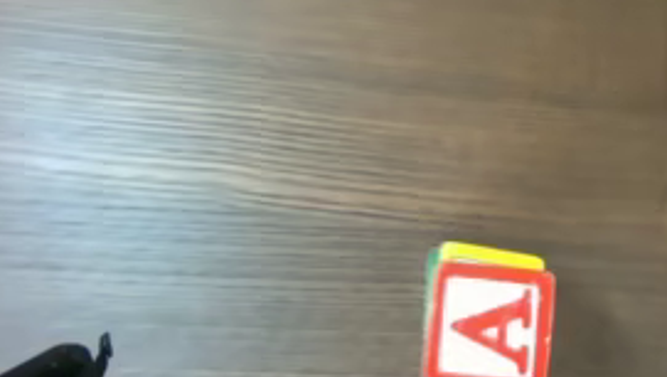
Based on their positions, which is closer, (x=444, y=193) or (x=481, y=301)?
(x=481, y=301)

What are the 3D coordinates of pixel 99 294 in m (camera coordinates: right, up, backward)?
(-0.076, -0.034, -0.294)

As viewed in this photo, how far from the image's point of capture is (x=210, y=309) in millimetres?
289

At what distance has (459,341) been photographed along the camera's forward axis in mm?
188

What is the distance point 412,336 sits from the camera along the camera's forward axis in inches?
10.98

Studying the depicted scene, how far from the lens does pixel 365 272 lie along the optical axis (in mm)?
283

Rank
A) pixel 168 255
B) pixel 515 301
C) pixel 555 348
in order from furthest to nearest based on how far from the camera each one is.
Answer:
pixel 168 255 → pixel 555 348 → pixel 515 301

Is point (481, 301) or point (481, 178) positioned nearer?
point (481, 301)

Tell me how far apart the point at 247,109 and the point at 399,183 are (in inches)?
2.39

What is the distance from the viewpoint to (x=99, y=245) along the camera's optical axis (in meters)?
0.30

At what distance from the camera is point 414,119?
11.37 inches

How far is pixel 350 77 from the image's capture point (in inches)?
11.56

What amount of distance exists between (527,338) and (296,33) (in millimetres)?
156

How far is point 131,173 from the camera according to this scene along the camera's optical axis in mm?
298

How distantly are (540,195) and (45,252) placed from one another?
0.17 meters

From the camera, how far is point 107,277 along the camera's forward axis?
294 millimetres

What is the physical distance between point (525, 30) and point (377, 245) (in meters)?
0.10

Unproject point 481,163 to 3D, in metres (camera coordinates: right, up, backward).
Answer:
(0.053, 0.009, -0.284)

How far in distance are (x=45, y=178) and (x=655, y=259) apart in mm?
215

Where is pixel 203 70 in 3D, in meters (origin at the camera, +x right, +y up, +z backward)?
(-0.045, 0.043, -0.300)

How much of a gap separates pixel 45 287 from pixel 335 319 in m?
0.10

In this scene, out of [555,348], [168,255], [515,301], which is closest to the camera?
[515,301]

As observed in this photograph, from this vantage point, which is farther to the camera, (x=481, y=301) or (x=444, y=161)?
(x=444, y=161)
